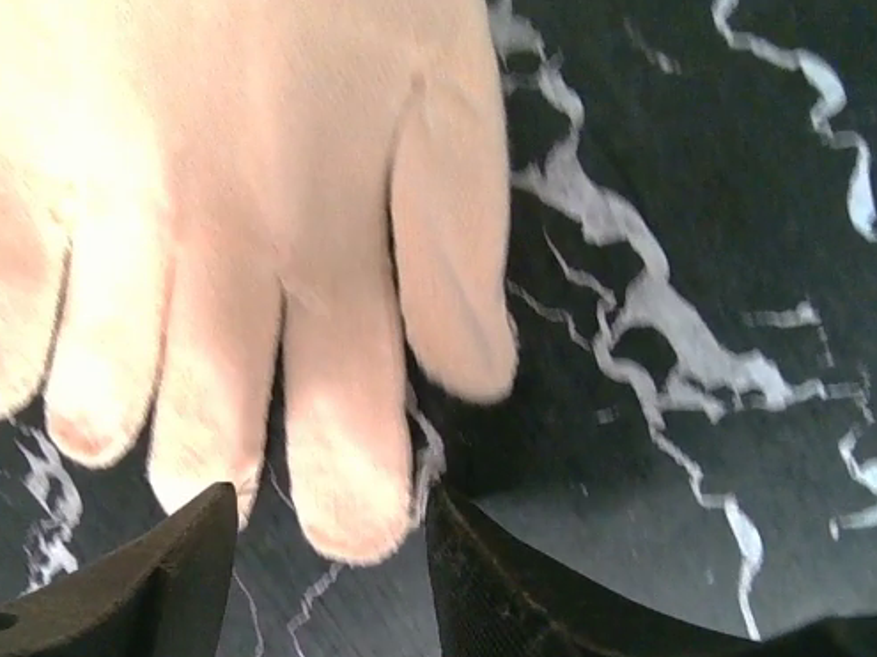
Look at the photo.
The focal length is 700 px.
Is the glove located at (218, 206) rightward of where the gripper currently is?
no
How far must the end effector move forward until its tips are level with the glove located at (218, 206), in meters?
It's 0.044 meters.
